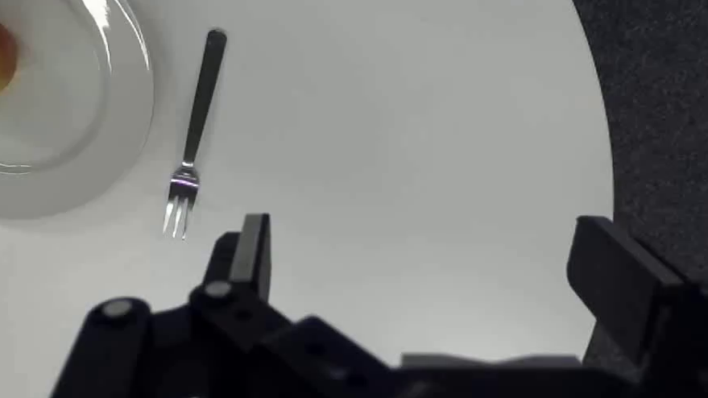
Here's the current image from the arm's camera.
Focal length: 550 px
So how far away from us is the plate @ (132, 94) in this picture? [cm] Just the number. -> 42.7
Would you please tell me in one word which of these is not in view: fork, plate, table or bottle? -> Bottle
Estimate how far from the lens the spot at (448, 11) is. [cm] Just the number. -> 44.7
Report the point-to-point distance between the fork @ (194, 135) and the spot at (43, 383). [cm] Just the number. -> 33.5
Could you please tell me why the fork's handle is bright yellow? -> It's actually dark, not yellow.
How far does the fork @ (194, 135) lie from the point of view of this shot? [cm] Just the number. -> 46.2
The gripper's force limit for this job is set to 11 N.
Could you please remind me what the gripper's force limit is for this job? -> It's 11 N.
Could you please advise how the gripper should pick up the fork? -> Grasp it gently across the middle of its dark handle, keeping clear of the prongs.
